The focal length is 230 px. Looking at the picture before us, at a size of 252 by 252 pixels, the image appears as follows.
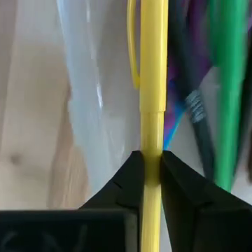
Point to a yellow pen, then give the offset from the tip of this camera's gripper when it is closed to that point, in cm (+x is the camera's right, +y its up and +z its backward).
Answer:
(151, 84), offset (-0.4, 3.5, 1.6)

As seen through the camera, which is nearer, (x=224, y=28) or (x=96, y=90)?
(x=224, y=28)

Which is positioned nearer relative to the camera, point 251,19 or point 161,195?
point 161,195

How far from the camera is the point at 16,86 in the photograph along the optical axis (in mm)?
131

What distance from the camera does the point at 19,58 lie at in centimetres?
12.6

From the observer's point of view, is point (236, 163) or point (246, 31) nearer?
point (246, 31)

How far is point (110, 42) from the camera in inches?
5.03

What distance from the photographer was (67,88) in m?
0.135

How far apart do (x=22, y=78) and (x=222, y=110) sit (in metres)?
0.116

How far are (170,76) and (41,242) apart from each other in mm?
111

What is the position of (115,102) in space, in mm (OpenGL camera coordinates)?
(-7, 14, -141)

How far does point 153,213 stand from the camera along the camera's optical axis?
10.5 cm

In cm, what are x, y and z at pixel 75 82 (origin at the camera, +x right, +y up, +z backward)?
(-2.9, 2.5, -13.4)

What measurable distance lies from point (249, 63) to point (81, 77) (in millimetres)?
101

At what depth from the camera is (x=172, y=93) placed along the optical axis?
0.132m

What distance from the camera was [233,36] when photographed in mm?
111

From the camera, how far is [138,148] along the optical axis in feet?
0.504

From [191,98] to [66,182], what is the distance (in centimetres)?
10.0
